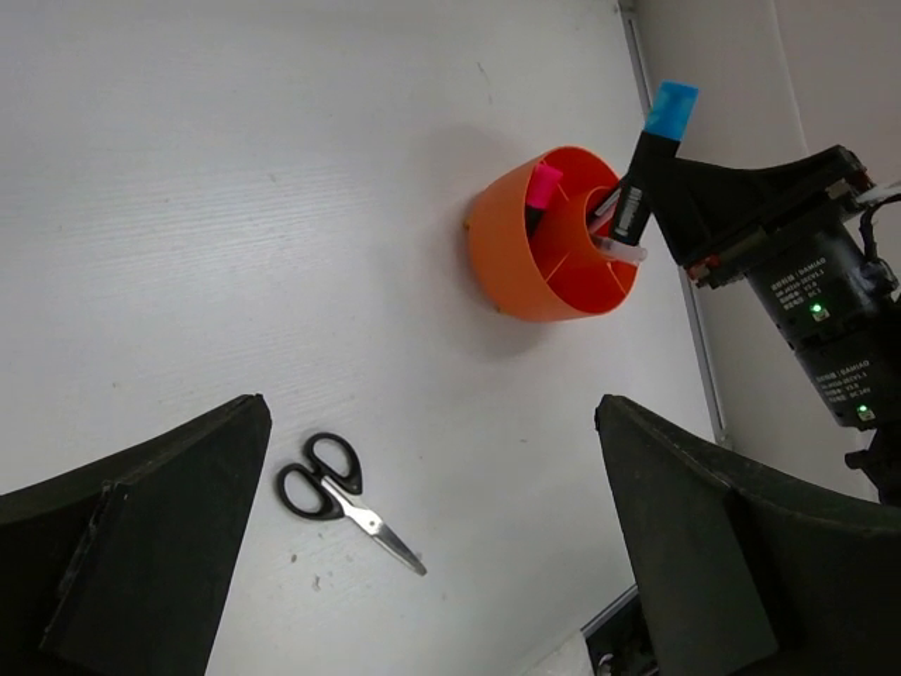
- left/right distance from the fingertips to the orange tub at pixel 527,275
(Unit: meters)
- Right: 0.066 m.
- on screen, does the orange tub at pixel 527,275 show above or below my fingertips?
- Above.
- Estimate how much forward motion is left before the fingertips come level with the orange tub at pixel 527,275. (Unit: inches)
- 9.7 in.
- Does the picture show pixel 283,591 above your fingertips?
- No.
